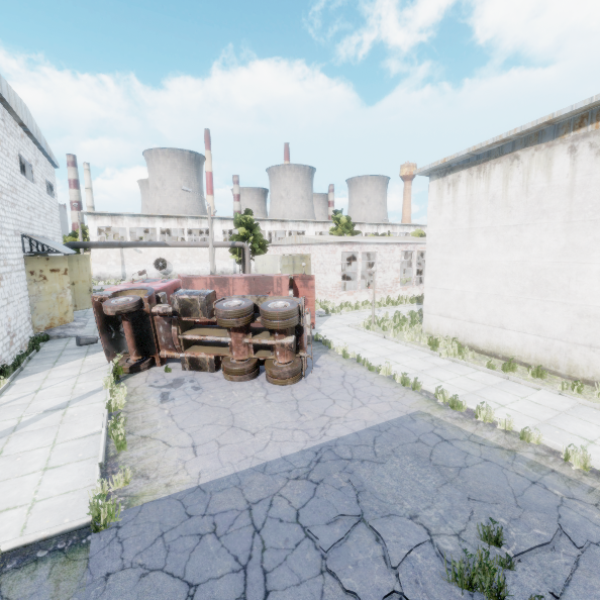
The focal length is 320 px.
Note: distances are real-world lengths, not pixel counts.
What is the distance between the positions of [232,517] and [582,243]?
1258 centimetres

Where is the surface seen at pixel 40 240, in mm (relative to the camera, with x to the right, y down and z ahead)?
(-13256, -3018, 16373)

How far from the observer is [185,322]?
1205 cm

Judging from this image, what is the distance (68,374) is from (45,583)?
914 cm

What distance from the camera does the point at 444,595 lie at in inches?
167

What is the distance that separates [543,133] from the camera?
1107cm

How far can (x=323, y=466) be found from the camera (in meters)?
6.79

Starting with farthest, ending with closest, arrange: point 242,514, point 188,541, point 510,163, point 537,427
point 510,163 > point 537,427 > point 242,514 > point 188,541

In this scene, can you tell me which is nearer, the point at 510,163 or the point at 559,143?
the point at 559,143

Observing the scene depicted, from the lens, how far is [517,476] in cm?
646

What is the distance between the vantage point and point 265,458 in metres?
7.06

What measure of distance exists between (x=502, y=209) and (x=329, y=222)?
52.6 meters

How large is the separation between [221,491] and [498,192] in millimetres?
13651

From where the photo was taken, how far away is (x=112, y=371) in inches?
470

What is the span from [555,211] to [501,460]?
8745mm

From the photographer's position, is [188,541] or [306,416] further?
[306,416]

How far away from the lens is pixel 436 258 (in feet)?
50.1

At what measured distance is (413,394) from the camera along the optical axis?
10065 millimetres

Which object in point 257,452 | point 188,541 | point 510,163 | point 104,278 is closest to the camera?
point 188,541

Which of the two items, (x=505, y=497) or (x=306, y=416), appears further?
(x=306, y=416)

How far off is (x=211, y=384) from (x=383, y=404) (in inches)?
221

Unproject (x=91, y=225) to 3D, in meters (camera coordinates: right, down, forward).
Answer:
(-29.41, -10.45, 45.13)

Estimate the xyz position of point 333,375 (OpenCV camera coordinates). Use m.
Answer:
(1.20, 2.70, 11.64)
